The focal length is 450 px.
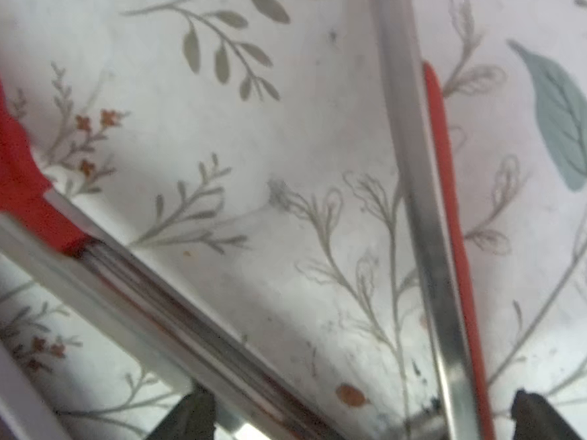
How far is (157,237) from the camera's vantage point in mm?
121

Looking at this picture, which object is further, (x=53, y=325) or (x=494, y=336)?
(x=53, y=325)

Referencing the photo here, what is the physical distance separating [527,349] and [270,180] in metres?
0.075

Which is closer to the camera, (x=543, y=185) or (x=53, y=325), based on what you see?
(x=543, y=185)

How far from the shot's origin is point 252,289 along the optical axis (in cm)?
11.9

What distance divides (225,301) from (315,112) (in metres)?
0.052

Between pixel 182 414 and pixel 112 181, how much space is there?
0.057m

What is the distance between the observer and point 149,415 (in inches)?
5.37

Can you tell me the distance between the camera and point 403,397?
0.387ft

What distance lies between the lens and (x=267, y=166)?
0.357 feet

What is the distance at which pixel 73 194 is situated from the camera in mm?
123

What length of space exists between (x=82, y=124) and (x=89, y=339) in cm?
5.4

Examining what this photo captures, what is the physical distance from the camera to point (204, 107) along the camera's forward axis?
108mm

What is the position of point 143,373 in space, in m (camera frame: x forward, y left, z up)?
(0.133, 0.039, -0.038)

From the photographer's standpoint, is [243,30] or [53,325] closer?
[243,30]

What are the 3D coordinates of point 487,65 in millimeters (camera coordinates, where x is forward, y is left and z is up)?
(91, -43, 32)

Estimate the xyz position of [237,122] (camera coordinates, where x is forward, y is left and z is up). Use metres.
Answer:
(0.108, 0.013, 0.022)

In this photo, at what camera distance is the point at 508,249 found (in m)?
0.101

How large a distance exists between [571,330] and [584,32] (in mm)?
66

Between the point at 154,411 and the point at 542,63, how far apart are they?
0.428ft

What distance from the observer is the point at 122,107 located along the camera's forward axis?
0.371 feet
